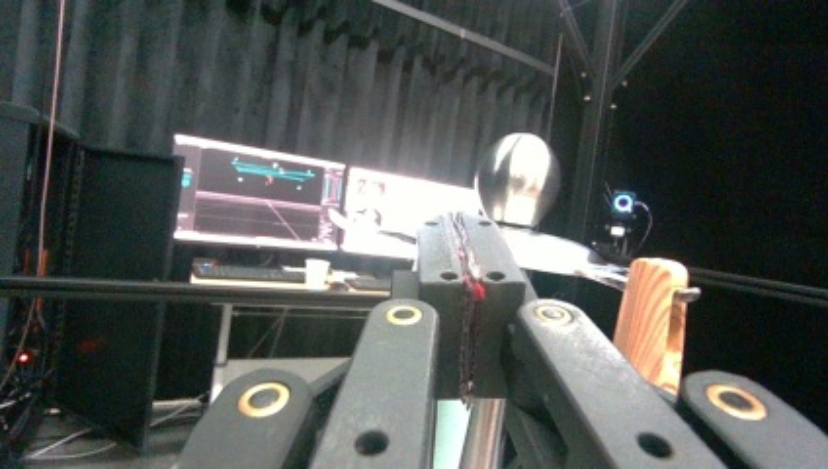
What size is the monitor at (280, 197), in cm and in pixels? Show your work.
Actual span: about 52.9 cm
Edge pixels: (183, 187), (340, 204)
Apparent span = sqrt((340 - 183)^2 + (204 - 187)^2) = 158 px
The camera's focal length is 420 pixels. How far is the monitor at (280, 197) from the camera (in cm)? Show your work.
Distance from the camera = focal length * actual span / apparent span = 420 * 52.9 / 158 = 140.6 cm
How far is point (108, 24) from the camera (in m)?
1.552
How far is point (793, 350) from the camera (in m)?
0.998
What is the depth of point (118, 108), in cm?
158.9
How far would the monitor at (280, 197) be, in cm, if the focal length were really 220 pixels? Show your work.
Distance from the camera = focal length * actual span / apparent span = 220 * 52.9 / 158 = 73.7 cm
